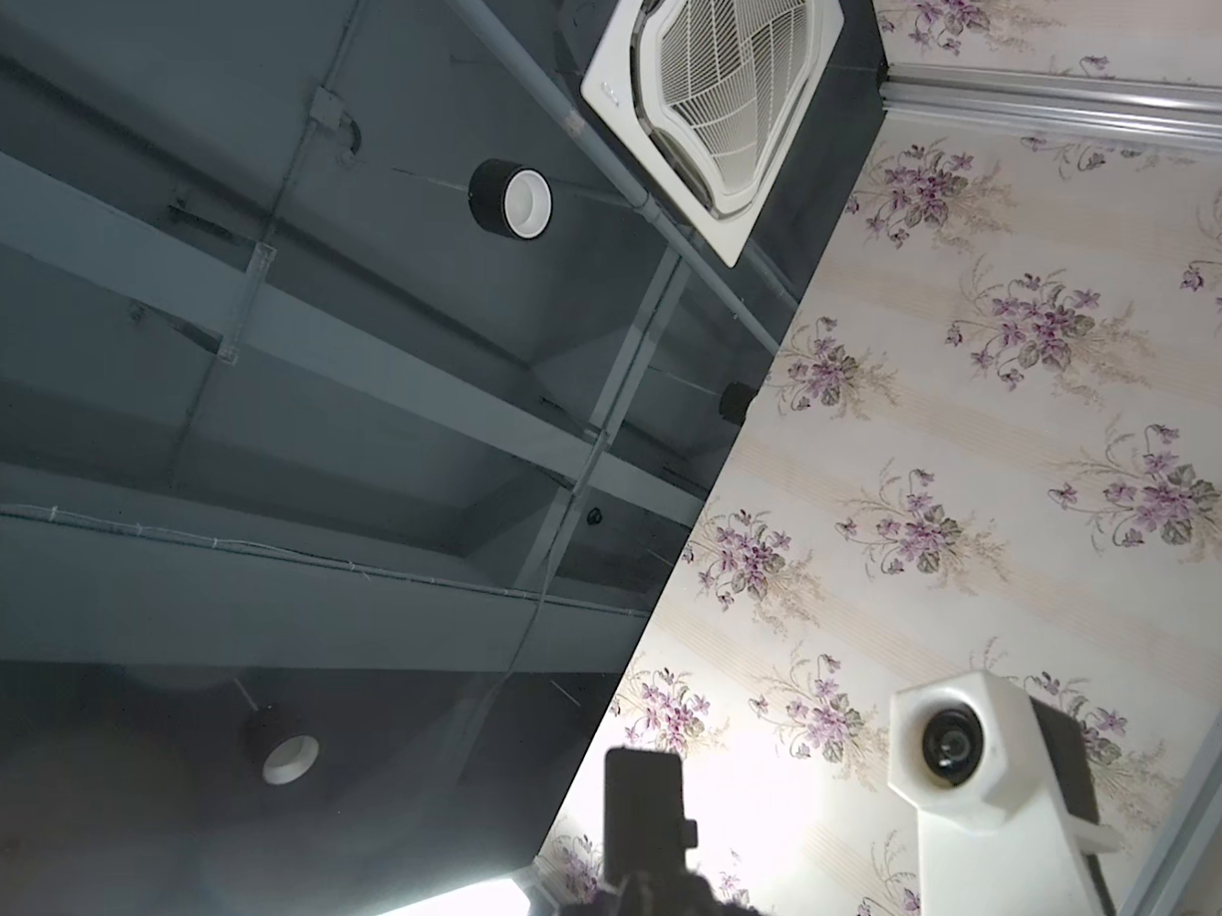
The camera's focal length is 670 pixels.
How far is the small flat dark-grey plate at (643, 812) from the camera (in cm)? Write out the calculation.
Physical size: about 1.3 cm
Edges: (603, 817), (684, 818)
Size in the image = sqrt((684 - 603)^2 + (818 - 817)^2) = 81 px
Distance from the camera = focal length * physical size / size in the image = 670 * 1.3 / 81 = 10.8 cm
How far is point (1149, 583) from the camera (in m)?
0.609
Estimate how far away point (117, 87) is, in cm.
150.7
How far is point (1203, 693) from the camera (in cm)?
57.4
